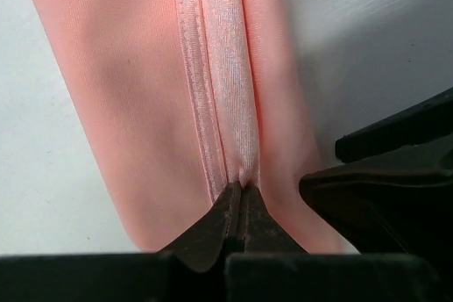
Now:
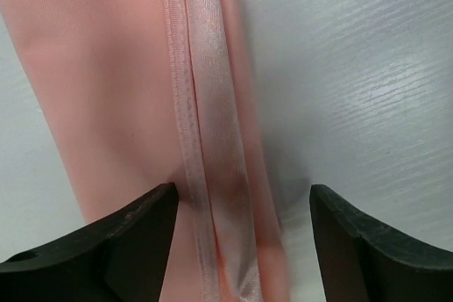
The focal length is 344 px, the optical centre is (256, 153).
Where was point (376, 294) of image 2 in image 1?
on the gripper
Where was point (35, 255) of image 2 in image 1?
on the gripper
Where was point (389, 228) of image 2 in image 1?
on the gripper
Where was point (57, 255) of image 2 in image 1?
on the gripper
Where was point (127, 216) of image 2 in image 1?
on the gripper
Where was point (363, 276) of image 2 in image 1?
on the gripper
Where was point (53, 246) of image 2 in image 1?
on the gripper
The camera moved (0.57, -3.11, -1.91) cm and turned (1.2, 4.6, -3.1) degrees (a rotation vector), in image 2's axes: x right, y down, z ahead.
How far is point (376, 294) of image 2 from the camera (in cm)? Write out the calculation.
Same point in image 1: it moves with the camera, so can't triangulate
Estimated depth ≈ 6.7 cm
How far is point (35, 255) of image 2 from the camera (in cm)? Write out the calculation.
Same point in image 1: it moves with the camera, so can't triangulate
Estimated depth ≈ 7.7 cm
